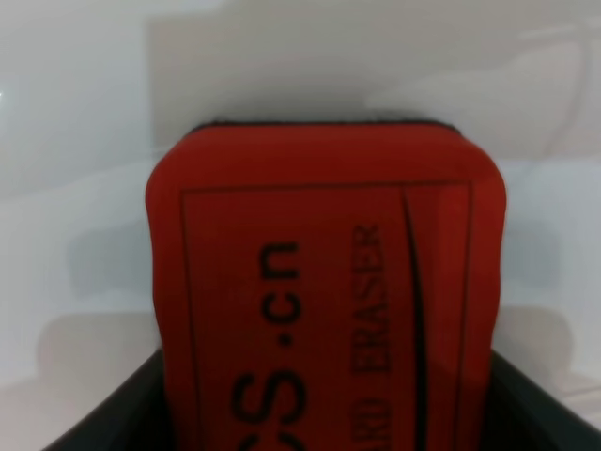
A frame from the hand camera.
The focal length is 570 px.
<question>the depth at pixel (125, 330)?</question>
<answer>0.12 m</answer>
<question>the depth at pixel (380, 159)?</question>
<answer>0.09 m</answer>
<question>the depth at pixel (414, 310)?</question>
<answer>0.10 m</answer>
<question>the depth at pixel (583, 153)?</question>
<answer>0.11 m</answer>
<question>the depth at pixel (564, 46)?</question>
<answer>0.10 m</answer>
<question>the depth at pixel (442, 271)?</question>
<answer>0.09 m</answer>
